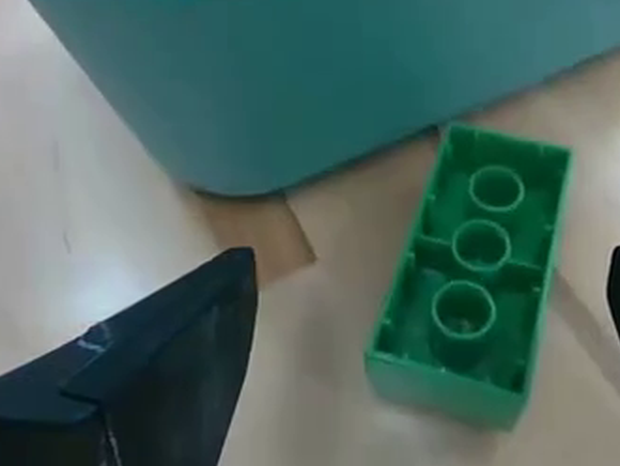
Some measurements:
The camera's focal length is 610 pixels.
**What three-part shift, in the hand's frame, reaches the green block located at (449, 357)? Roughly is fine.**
Right 1 mm, then down 21 mm, then forward 5 mm.

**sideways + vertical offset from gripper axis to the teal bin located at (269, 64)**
Left 34 mm, then up 33 mm.

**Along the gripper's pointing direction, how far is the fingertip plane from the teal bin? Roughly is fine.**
25 mm.

